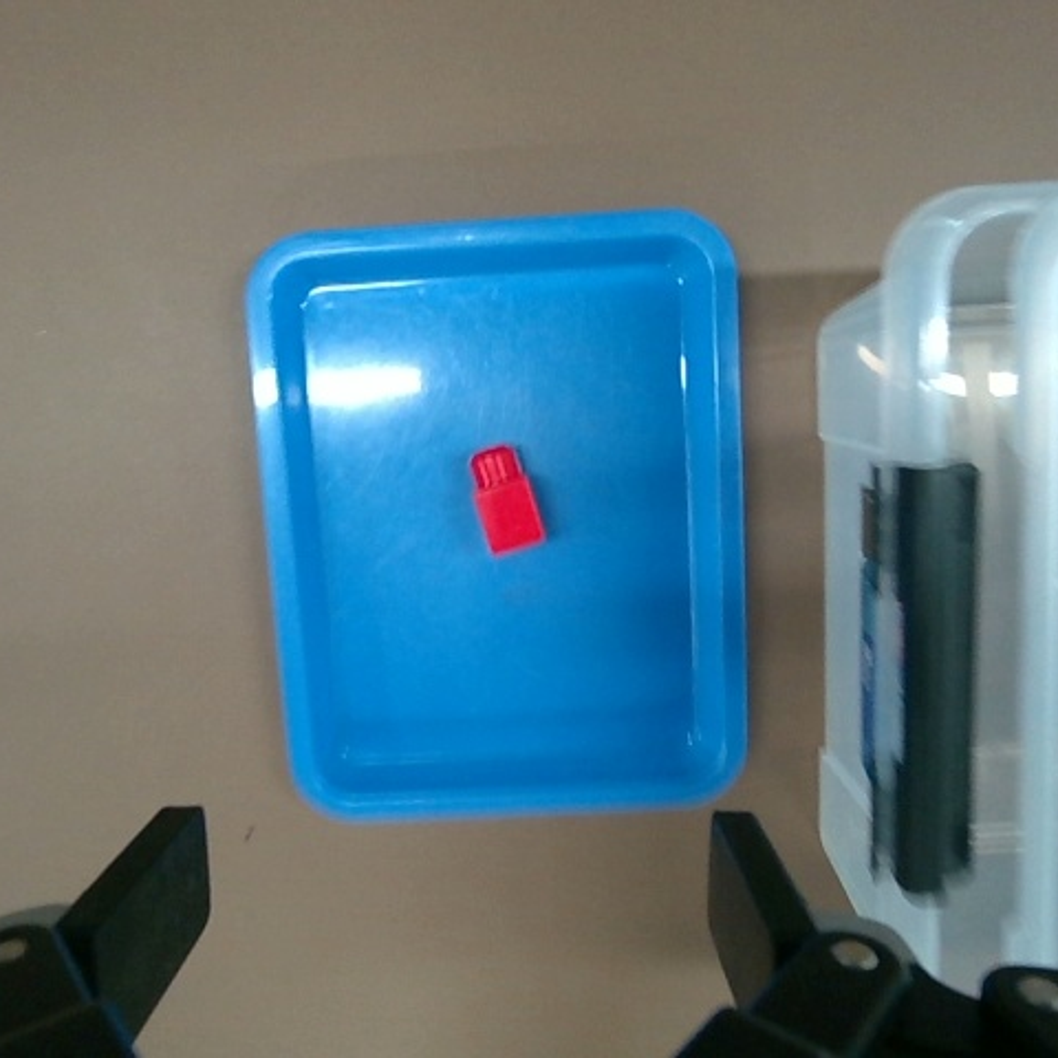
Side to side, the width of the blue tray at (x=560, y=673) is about 26.7 centimetres.
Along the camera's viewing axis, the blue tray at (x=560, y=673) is 51.5 centimetres out.
